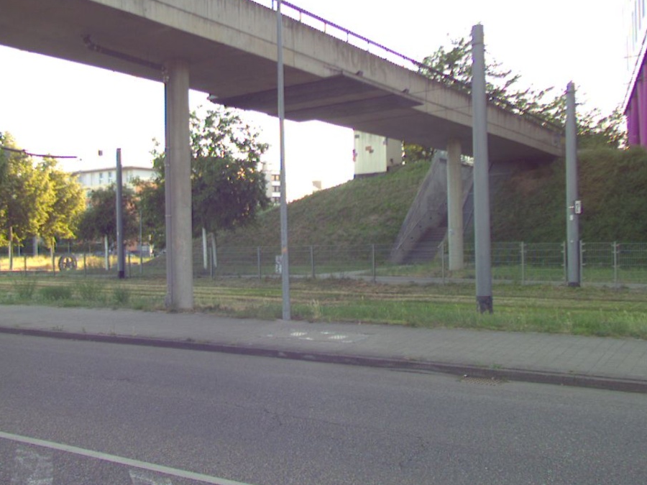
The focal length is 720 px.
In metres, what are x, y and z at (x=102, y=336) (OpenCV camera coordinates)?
(-3.91, 1.63, 12.30)

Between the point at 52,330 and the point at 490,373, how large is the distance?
8045 millimetres

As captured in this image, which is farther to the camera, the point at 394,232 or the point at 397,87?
the point at 394,232

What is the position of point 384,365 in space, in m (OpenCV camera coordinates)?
(0.80, 1.62, 10.00)

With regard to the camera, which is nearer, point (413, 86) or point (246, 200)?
point (413, 86)

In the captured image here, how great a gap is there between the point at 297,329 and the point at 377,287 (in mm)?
13358

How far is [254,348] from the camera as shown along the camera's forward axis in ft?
36.0

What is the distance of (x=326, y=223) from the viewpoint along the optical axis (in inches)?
1727

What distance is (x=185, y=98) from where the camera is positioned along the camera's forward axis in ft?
55.9

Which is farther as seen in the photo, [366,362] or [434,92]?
[434,92]

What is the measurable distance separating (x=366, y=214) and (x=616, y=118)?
131ft

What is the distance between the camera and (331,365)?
10.2 meters

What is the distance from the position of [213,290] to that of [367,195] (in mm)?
19596

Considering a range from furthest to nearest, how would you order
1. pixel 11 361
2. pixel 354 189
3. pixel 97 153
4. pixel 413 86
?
1. pixel 354 189
2. pixel 97 153
3. pixel 413 86
4. pixel 11 361

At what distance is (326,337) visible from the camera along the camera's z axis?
12173 millimetres

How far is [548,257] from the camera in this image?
34.2 m

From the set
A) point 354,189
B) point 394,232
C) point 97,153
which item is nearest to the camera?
point 97,153

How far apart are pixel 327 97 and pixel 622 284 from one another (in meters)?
11.0

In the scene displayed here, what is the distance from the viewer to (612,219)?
34691mm

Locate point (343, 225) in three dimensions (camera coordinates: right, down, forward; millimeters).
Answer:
(1105, -940, 42904)

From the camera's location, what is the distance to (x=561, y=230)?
3539cm

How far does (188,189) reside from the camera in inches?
673

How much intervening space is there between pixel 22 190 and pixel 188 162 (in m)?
38.4
